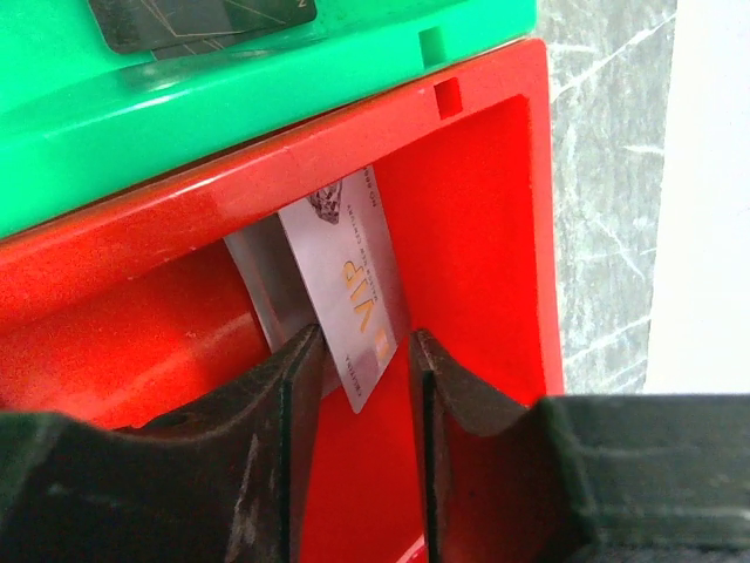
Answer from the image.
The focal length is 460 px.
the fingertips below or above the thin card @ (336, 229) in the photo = below
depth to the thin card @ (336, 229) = 0.142 m
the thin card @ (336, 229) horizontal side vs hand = left
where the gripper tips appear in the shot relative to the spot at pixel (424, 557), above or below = above
